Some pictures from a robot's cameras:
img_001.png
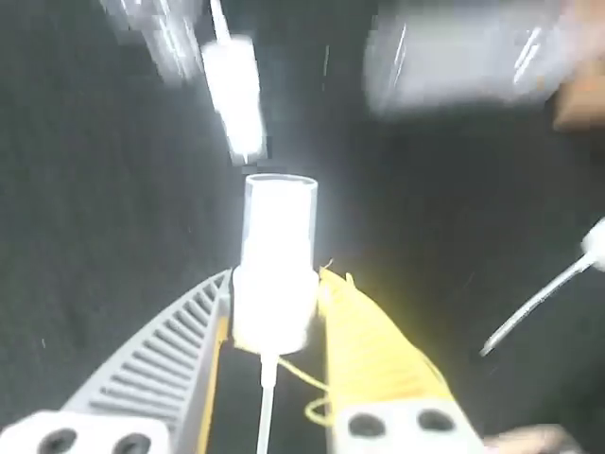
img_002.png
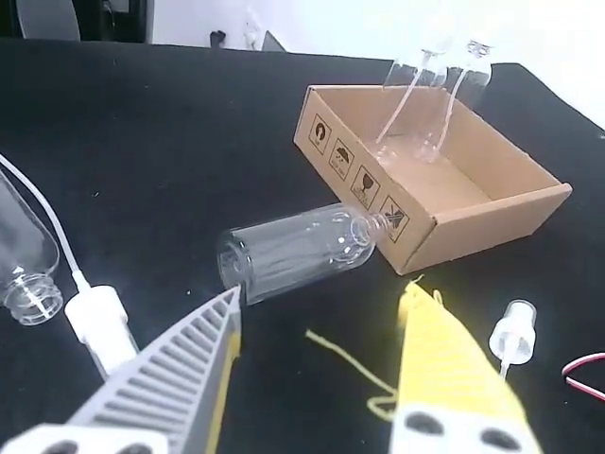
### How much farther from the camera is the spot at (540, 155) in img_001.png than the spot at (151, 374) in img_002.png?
168 mm

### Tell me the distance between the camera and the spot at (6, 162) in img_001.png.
226 mm

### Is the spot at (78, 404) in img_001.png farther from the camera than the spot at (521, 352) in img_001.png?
No

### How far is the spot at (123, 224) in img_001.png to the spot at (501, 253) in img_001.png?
218 mm

